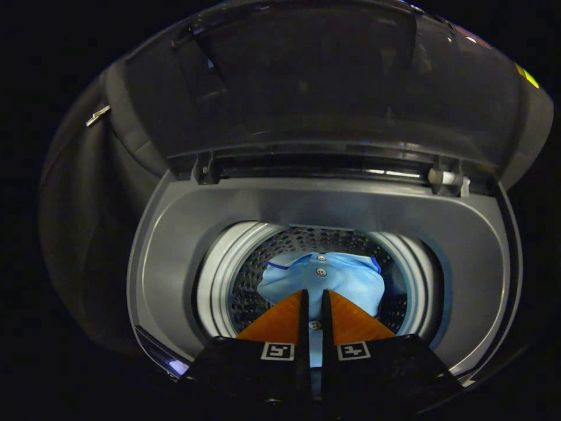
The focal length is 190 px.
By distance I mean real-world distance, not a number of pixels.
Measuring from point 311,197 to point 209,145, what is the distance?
113 mm

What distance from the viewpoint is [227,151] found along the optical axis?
169 millimetres

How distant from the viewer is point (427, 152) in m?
0.110

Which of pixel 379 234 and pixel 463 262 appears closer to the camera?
pixel 463 262

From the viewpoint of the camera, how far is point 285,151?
154 millimetres

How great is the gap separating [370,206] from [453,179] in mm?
80

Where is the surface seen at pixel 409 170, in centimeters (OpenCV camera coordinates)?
(10.4, -4.0, 12.9)

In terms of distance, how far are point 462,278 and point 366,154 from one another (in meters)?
0.159

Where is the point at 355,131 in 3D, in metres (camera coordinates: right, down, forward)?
(0.051, -0.066, 0.120)

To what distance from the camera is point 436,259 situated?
14.9 cm

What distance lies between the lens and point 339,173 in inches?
5.90

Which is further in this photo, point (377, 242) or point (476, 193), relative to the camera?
point (377, 242)

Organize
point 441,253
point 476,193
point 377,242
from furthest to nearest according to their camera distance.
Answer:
point 377,242 → point 441,253 → point 476,193

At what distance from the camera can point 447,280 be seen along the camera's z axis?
4.95 inches

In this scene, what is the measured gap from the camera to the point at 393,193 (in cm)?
12.8

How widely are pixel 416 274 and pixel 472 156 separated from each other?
0.484ft

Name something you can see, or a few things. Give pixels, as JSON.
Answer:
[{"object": "raised lid", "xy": [318, 76]}, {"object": "drum", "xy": [218, 275]}, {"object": "washing machine", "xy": [172, 245]}, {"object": "light blue shirt", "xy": [324, 275]}]

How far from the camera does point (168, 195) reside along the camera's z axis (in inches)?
7.91
